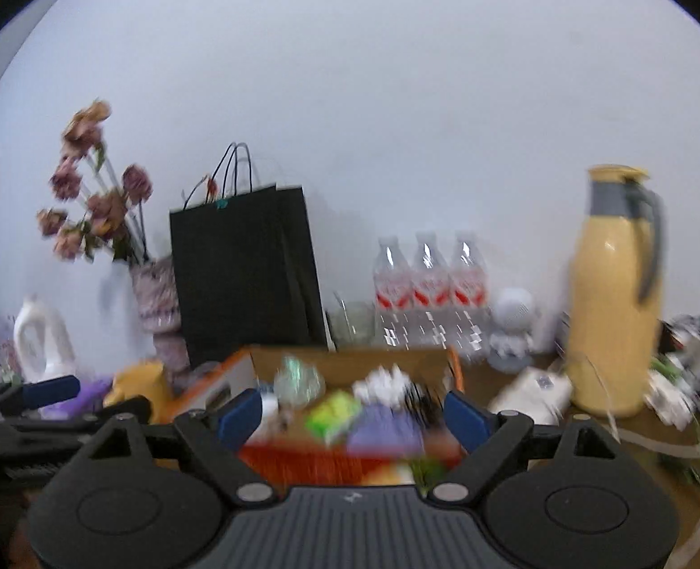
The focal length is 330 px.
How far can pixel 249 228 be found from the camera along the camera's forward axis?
0.513 m

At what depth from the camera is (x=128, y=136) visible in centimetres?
66.2

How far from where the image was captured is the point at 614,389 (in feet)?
1.008

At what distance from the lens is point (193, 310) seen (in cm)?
57.3

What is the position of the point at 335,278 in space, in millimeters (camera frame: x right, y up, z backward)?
(-27, 11, -611)

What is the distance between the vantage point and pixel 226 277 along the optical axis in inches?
21.34

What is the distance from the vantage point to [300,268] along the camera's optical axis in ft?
1.846

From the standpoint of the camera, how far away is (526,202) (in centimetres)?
49.7

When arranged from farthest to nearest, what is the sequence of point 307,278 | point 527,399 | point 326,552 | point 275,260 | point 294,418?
point 307,278
point 275,260
point 294,418
point 527,399
point 326,552

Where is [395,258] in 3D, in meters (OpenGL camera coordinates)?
(0.074, 0.043, -0.544)

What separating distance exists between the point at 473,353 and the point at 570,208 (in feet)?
1.029

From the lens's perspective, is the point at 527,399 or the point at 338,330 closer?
the point at 527,399

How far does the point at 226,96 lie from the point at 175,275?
38.1cm

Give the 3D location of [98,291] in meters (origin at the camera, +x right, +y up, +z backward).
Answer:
(-0.766, -0.003, -0.809)

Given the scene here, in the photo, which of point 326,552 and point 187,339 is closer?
point 326,552

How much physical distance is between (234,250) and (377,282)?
24.1 centimetres

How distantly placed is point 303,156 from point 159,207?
14.75 inches

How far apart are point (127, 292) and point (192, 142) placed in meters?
0.446

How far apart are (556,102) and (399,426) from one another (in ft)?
1.908

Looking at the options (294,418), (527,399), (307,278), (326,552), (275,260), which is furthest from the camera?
(307,278)

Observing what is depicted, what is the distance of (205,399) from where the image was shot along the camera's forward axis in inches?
15.76

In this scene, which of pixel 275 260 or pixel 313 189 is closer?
pixel 275 260

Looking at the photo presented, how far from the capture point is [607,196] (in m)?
0.307
